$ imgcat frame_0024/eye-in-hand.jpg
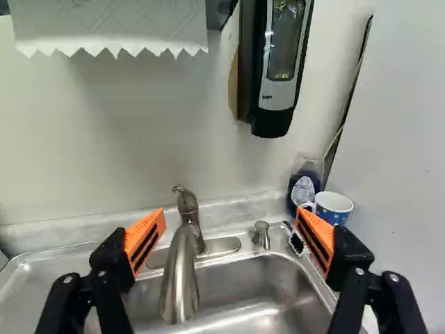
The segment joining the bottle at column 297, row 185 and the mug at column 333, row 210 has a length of 11.9 cm.
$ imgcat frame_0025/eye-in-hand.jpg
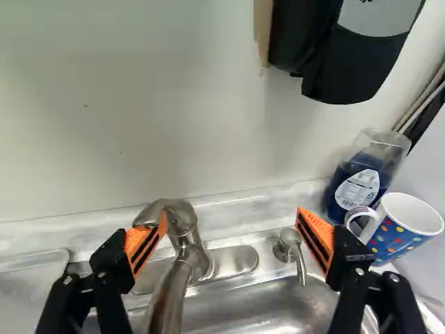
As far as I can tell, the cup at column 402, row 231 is 25.5 cm from the camera.
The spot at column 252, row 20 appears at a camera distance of 19.4 cm.
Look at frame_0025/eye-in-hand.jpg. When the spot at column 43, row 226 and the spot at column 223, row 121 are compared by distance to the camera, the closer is the spot at column 223, row 121.
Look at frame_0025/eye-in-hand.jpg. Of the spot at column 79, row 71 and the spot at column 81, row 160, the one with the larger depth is the spot at column 81, row 160.
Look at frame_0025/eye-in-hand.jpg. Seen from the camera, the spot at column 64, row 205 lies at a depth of 31.2 cm.
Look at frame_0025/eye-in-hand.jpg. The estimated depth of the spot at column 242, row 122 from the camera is 27.6 cm.
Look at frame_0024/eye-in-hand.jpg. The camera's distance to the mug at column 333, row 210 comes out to 40.7 cm.
